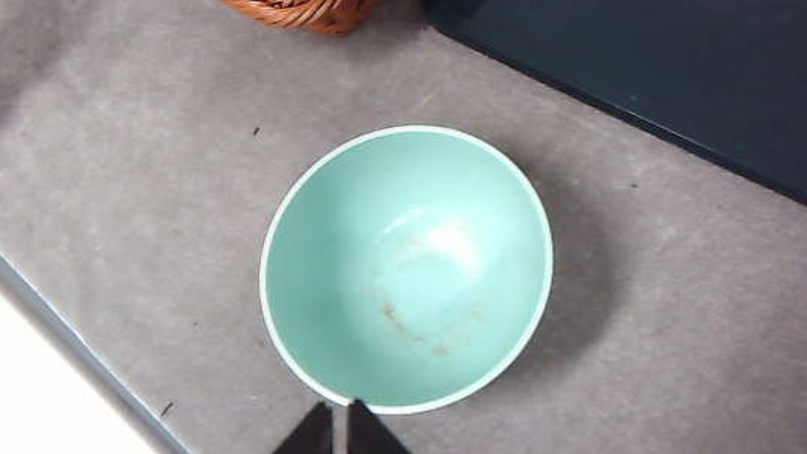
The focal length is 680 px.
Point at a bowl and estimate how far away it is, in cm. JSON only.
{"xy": [406, 258], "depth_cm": 32.9}
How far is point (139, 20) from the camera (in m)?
0.438
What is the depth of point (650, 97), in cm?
30.6
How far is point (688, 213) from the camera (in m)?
0.292
